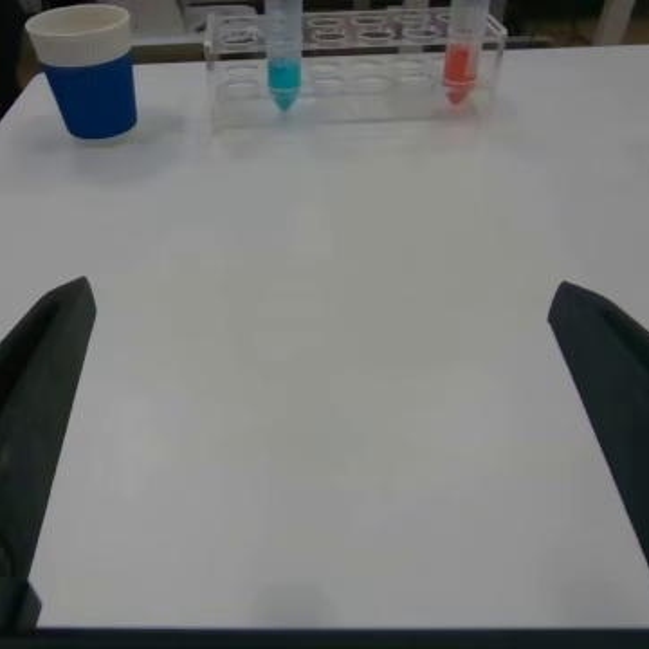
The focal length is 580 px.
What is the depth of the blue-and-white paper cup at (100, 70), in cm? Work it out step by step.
True size ≈ 6.5 cm
Edges: (46, 75), (132, 68)
Size in pixels = √((132 − 46)² + (75 − 68)²) = 86 px
Depth = focal length × true size ÷ size in pixels = 580 × 6.5 ÷ 86 = 43.8 cm
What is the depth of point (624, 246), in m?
0.37
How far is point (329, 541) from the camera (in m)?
0.23
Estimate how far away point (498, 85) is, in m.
0.55
